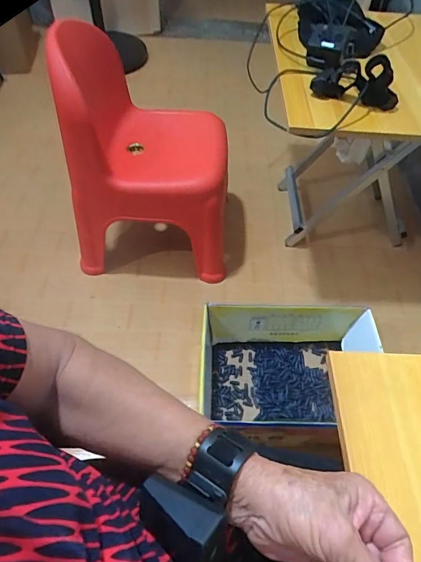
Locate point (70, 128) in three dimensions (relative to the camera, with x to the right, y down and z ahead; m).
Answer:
(-0.289, -0.315, 0.809)

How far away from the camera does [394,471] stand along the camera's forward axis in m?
0.38

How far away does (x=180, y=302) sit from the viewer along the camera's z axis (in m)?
1.09

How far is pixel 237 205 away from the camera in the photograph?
1294 millimetres

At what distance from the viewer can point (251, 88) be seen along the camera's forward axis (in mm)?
1549

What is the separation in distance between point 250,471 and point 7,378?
192mm

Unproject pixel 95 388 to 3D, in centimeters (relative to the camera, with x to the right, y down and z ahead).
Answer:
(-9.6, 8.9, 32.6)

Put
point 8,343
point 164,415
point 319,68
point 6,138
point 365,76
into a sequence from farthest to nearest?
point 6,138
point 319,68
point 365,76
point 164,415
point 8,343

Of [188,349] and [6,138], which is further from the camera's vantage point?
[6,138]

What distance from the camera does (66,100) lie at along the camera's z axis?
0.79 meters

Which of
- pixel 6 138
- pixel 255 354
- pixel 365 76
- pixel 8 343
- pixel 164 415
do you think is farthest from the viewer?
pixel 6 138

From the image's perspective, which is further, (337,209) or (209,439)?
(337,209)

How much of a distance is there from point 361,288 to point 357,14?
0.70 m

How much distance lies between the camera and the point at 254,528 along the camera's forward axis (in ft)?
0.95

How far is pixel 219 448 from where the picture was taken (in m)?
0.30

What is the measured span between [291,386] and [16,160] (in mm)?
1323

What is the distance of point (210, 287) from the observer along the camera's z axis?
1138mm

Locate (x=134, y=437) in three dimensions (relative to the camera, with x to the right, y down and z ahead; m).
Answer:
(-0.061, 0.126, 0.316)

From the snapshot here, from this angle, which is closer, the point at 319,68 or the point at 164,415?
the point at 164,415

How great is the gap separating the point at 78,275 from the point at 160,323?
276 millimetres

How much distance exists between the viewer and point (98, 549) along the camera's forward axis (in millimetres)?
250

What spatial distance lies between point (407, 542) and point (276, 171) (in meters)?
1.34

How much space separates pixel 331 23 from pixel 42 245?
0.99m
